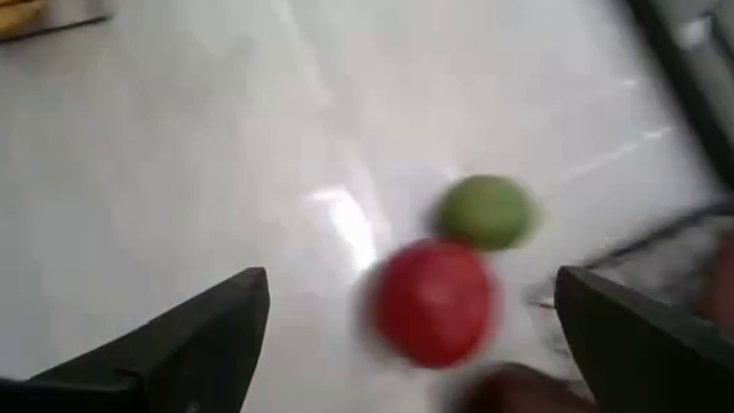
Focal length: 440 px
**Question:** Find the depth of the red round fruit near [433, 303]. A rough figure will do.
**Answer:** 8 in

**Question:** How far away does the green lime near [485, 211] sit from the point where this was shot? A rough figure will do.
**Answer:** 9 in

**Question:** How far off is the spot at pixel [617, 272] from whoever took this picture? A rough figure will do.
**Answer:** 11 in

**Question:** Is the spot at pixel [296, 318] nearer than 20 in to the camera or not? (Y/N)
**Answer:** Y

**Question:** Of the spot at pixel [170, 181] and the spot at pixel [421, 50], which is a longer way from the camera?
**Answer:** the spot at pixel [421, 50]

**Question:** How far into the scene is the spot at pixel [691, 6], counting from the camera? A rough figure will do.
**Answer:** 13 in

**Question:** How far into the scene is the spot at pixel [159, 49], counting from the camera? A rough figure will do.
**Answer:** 11 in

